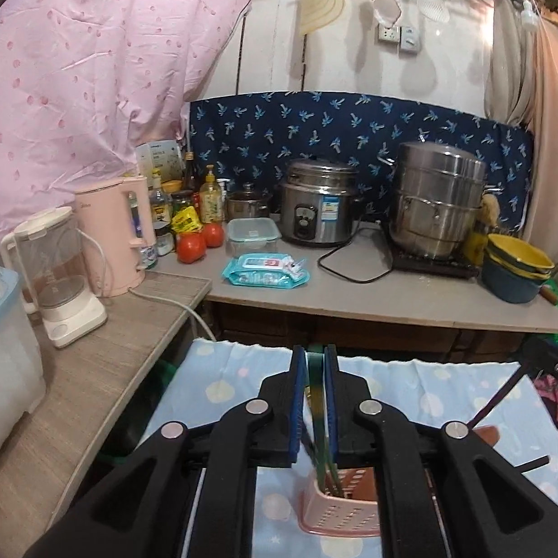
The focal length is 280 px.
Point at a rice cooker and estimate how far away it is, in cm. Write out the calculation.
Pixel: (318, 208)
Opposite edges: (312, 246), (323, 160)
Apparent span = sqrt((323 - 312)**2 + (246 - 160)**2) = 87 px
Real span ~ 26.4 cm
Distance from the camera = focal length * real span / apparent span = 280 * 26.4 / 87 = 85.0 cm
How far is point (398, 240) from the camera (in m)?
0.808
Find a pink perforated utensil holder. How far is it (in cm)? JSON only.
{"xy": [341, 516], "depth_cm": 17.8}
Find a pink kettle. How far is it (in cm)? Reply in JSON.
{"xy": [115, 231], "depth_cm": 46.1}
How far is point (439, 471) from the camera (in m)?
0.056
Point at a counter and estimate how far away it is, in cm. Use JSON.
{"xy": [404, 298], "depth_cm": 65.2}
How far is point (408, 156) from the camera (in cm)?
68.4
